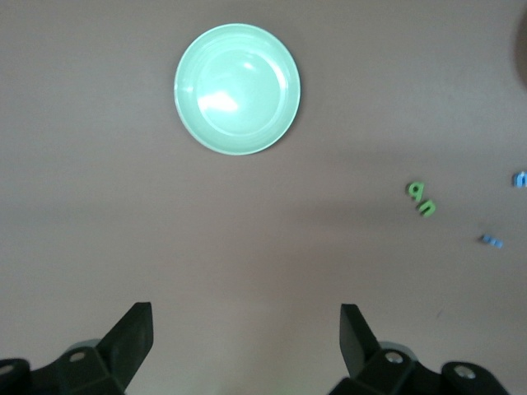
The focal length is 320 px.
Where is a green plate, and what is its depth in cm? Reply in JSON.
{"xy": [236, 82], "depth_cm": 52.4}
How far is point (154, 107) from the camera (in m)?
0.539
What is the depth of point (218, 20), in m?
0.507
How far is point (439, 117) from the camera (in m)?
0.534
